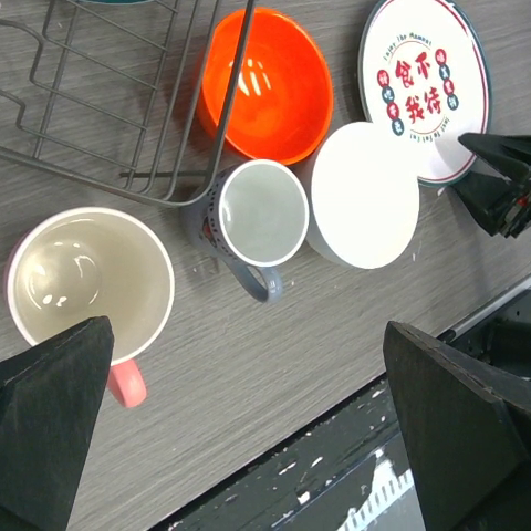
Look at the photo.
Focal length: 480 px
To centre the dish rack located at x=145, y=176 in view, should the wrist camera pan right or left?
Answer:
left
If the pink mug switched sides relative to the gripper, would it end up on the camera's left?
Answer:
no
